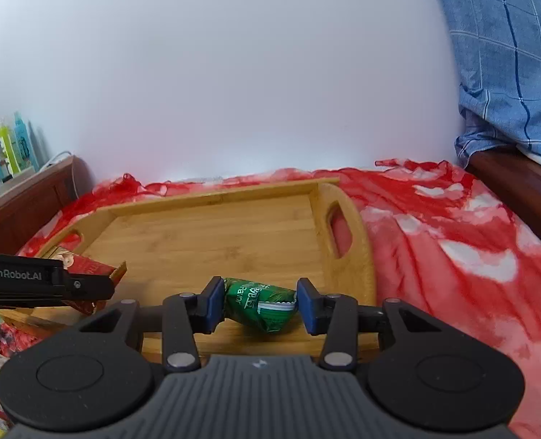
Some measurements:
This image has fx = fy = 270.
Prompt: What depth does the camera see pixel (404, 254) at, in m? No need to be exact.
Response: The depth is 0.21 metres.

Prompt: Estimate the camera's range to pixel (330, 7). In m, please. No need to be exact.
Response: Pixel (330, 7) sits about 0.39 metres away.

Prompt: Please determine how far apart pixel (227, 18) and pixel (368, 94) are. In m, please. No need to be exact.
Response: It's about 0.32 metres.

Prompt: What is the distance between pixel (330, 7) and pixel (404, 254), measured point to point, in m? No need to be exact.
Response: Roughly 0.47 metres in a straight line.

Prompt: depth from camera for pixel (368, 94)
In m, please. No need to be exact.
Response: I'd say 0.47 metres.

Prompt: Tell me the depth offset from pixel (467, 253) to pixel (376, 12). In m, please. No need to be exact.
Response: Estimated 0.17 metres.

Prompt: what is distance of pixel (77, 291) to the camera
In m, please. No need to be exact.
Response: It's roughly 0.13 metres from the lens.

